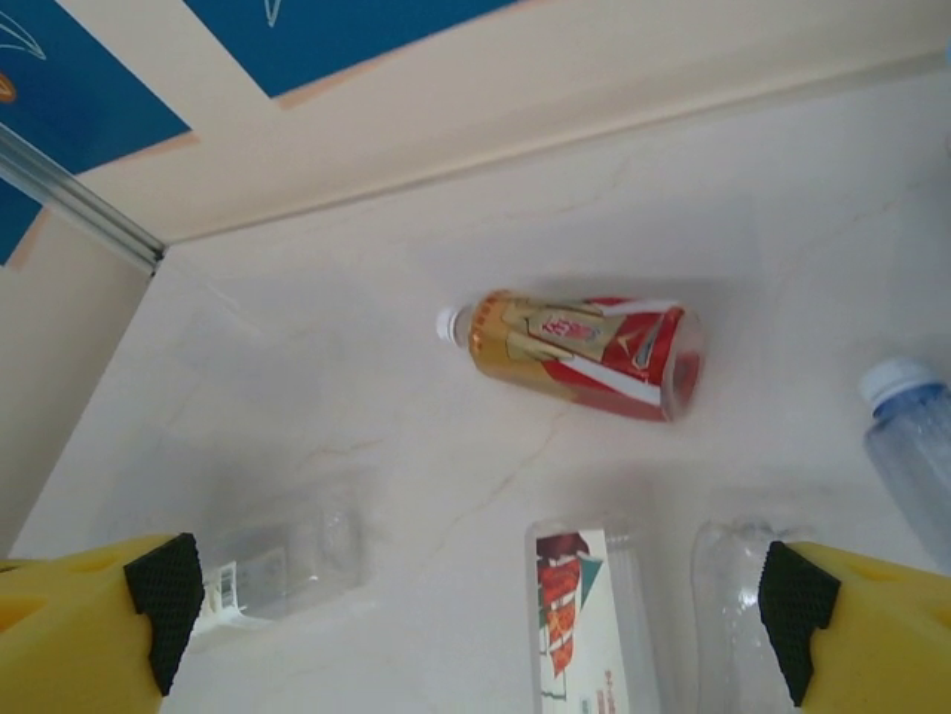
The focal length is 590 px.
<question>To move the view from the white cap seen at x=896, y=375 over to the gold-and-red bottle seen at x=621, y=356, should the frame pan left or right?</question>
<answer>left</answer>
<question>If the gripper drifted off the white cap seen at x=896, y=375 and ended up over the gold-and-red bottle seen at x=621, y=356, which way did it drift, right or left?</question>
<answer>left</answer>
